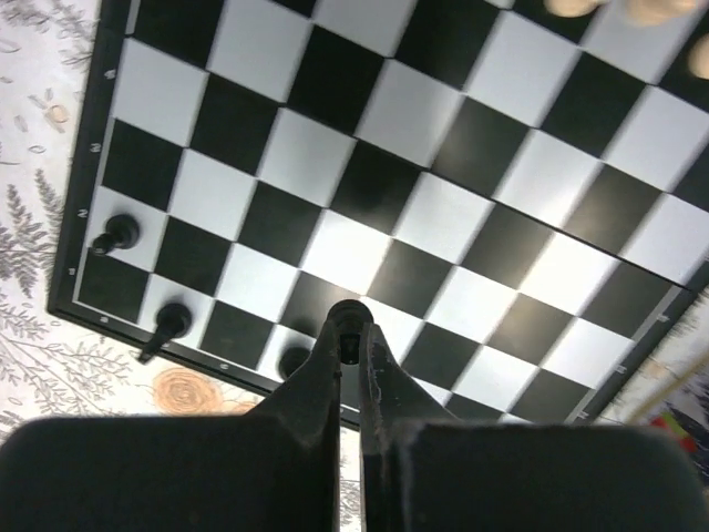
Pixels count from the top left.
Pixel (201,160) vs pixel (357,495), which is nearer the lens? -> pixel (357,495)
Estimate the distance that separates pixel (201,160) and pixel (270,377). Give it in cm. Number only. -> 11.2
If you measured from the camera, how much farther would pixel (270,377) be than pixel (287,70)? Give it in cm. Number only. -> 5.9
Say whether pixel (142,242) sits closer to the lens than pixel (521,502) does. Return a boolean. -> false
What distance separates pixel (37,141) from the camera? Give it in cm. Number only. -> 21.9
